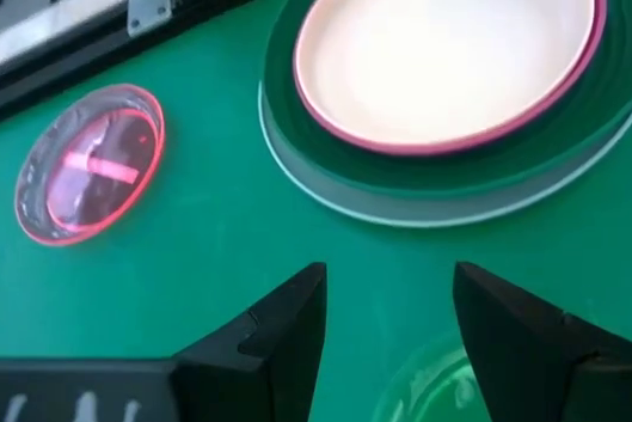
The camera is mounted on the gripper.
Gripper-to-dark green plate near (625, 74) alignment offset, please. [centimetres] Return JSON. Count left and down as positive.
Answer:
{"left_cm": -12.9, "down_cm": -5.8}
To get my fingers lined up with the pink plate near (327, 114), which way and how far do I move sideways, in centimetres? Return JSON. Use signs: + is left.
Answer:
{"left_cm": 2.8}
Would you need to slide right to line up with the pale blue plate near (317, 181)? Return JSON.
Answer:
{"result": false}
How much distance separates the camera from the pale blue plate near (317, 181), in centimetres? Return JSON.
Answer:
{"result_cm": 24.4}
